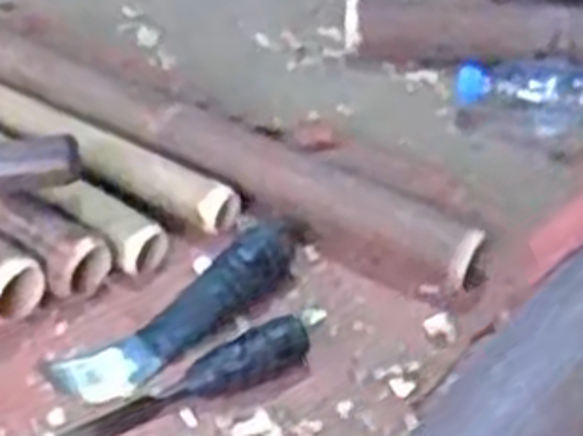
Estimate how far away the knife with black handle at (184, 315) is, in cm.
94.0
